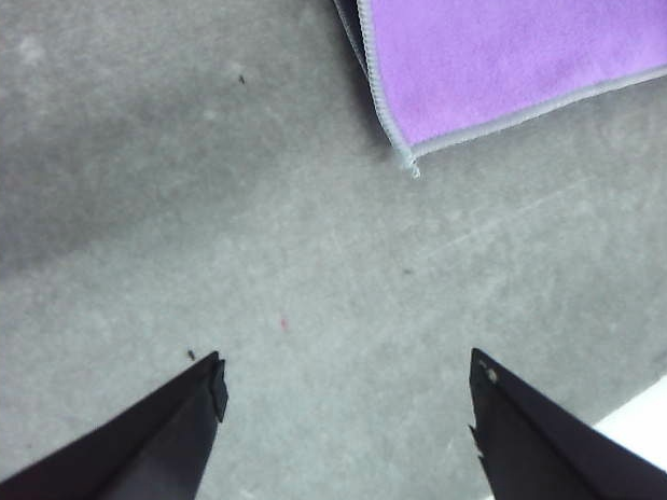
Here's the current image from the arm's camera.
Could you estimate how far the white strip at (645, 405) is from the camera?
12.5 inches.
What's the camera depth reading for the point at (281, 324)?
9.3 inches.
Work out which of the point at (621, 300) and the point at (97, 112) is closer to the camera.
The point at (97, 112).
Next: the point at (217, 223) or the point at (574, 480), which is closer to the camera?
The point at (574, 480).
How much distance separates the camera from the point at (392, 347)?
10.1 inches.
